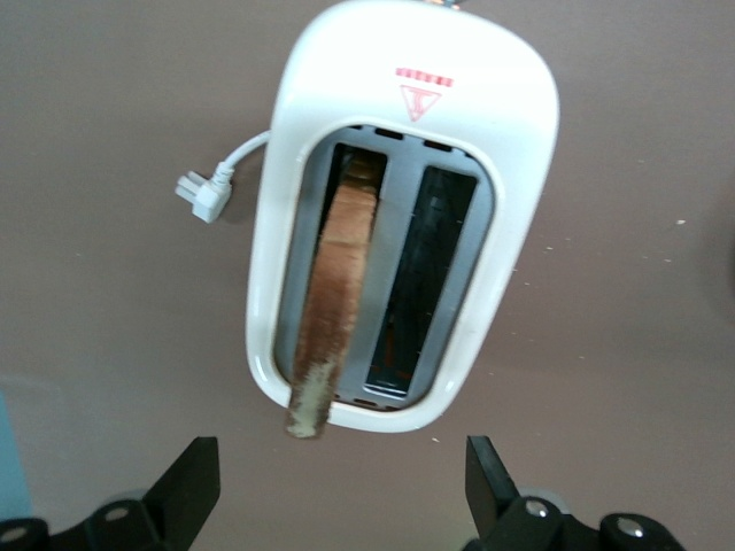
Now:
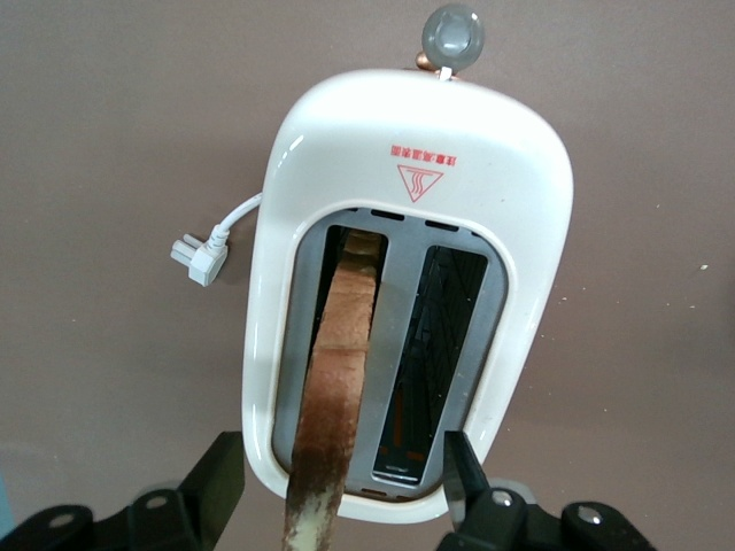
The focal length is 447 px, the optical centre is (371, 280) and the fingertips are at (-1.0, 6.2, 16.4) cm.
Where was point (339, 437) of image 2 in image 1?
[341, 313]
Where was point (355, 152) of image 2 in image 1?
[362, 71]
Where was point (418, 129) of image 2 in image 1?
[420, 53]
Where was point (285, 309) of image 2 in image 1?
[291, 221]
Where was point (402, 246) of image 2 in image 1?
[401, 165]
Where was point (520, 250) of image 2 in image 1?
[508, 170]
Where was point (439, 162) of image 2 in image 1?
[438, 83]
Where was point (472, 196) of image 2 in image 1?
[466, 118]
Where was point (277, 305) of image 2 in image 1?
[284, 216]
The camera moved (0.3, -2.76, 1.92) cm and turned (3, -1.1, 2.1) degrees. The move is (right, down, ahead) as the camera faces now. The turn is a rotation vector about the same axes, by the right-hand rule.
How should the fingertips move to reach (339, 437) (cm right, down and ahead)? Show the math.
Match in image 1: (341, 313)
Lens distortion: small
Corrected for the turn = (341, 313) rotated by (-3, 1.1, -2.1) degrees = (351, 338)
Disparity in y = 338 - 437 = -99 px
Pixels from centre = 338 - 280 = 58 px
Depth = (focal length * move down - pixels from centre * move ahead) / disparity = (447 * (-2.76) - 58 * 1.92) / (-99) = (-1233.72 - 111.36) / (-99) = -1345.08 / (-99) = 13.6 cm
Right of the camera = (x - centre x) * depth / focal length = (339 - 371) * 13.6 / 447 = -1.0 cm
Down from the camera = (y - centre y) * depth / focal length = (437 - 280) * 13.6 / 447 = 4.8 cm
From the fingertips = (right, down, depth) - fingertips = (-1.0, 4.8, 13.6) - (-1.0, 6.2, 16.4) = (0.0, -1.4, -2.8) cm
Between the fingers? maybe
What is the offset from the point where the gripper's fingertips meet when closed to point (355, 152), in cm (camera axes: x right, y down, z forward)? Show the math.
Match in image 1: (362, 71)
Lens distortion: small
Corrected for the turn = (362, 71) rotated by (-3, 1.1, -2.1) degrees = (364, 99)
Disparity in y = 99 - 152 = -53 px
Pixels from centre = 99 - 280 = -181 px
Depth = (focal length * move down - pixels from centre * move ahead) / disparity = (447 * (-2.76) - (-181) * 1.92) / (-53) = (-1233.72 - (-347.52)) / (-53) = -886.2 / (-53) = 16.7 cm
Right of the camera = (x - centre x) * depth / focal length = (355 - 371) * 16.7 / 447 = -0.6 cm
Down from the camera = (y - centre y) * depth / focal length = (152 - 280) * 16.7 / 447 = -4.8 cm
From the fingertips = (right, down, depth) - fingertips = (-0.6, -4.8, 16.7) - (-1.0, 6.2, 16.4) = (0.4, -11.0, 0.3) cm
Between the fingers? no
